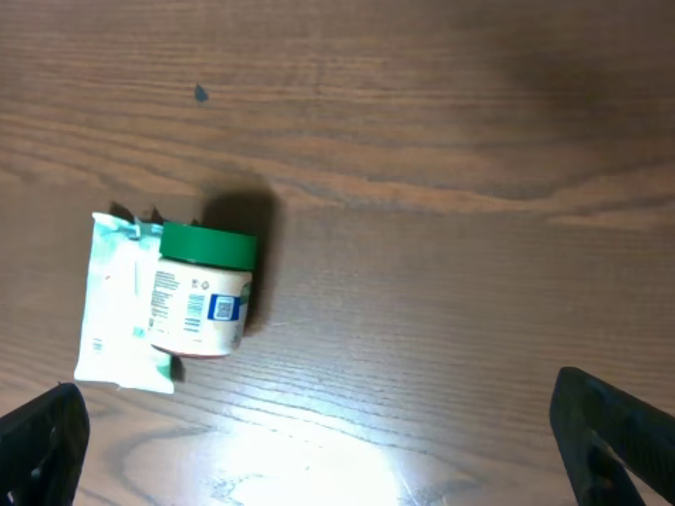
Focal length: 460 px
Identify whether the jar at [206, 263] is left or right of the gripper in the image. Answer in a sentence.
The side of the gripper that the jar at [206, 263] is on is the left.

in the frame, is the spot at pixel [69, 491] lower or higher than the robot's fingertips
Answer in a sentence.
The spot at pixel [69, 491] is lower in the frame.

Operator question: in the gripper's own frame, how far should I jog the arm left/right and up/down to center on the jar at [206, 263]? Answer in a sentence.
Aligning the claw with the jar at [206, 263] in the gripper frame takes 67 mm to the left and 61 mm down.

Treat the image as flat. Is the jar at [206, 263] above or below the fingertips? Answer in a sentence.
In the image, the jar at [206, 263] is above the fingertips.

